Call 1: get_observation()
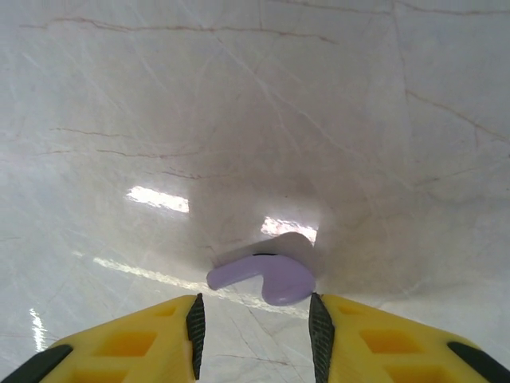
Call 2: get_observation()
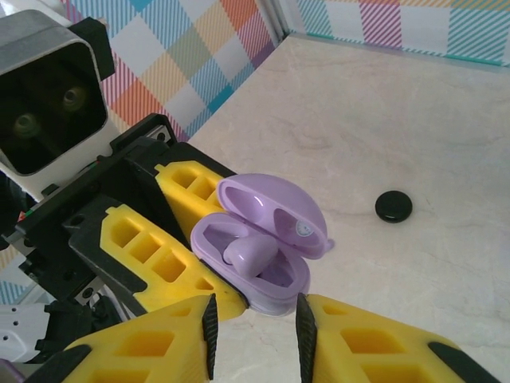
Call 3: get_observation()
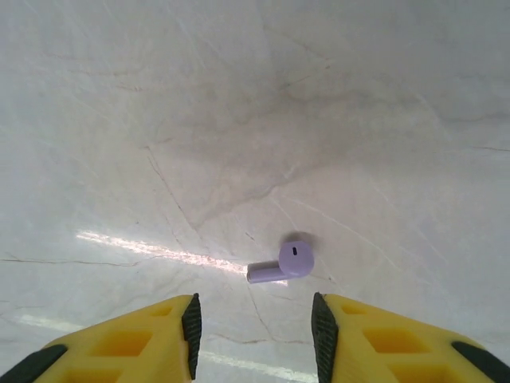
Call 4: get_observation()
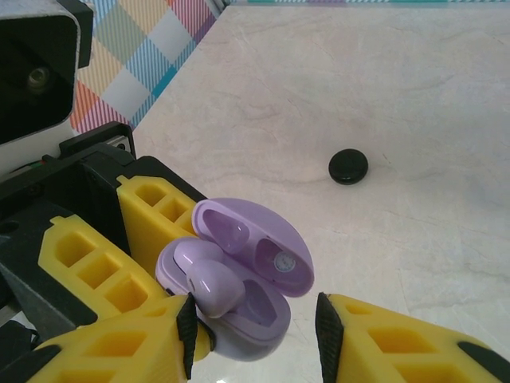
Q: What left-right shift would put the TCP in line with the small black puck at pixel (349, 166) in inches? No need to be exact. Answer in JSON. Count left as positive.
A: {"left_in": -5}
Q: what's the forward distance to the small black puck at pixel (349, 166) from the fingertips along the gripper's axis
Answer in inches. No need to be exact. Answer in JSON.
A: {"estimate_in": 12}
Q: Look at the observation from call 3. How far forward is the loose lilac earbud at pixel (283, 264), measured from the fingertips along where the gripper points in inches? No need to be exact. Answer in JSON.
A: {"estimate_in": 2}
